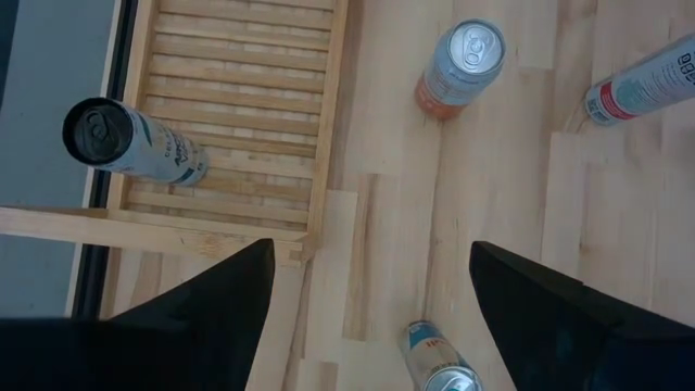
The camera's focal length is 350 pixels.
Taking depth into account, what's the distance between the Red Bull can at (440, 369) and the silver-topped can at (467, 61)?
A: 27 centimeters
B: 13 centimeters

A

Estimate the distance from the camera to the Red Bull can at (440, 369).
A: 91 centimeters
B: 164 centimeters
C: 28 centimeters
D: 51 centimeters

C

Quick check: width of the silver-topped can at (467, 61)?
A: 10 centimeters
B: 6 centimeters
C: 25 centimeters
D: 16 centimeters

B

